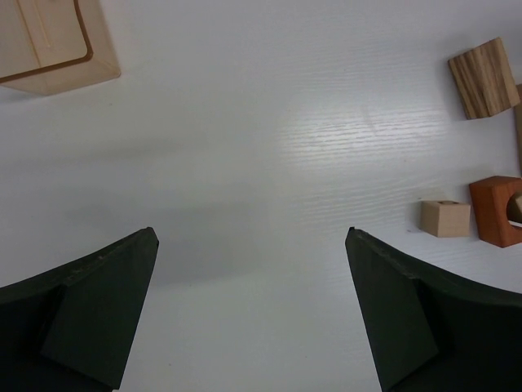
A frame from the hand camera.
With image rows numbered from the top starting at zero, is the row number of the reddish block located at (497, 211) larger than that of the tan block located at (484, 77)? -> yes
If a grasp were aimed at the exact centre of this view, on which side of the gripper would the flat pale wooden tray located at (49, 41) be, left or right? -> left
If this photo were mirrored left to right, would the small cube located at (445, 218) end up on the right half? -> no
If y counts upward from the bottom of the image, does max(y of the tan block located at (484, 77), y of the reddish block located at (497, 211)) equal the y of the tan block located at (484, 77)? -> yes
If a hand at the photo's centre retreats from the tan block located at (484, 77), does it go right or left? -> left
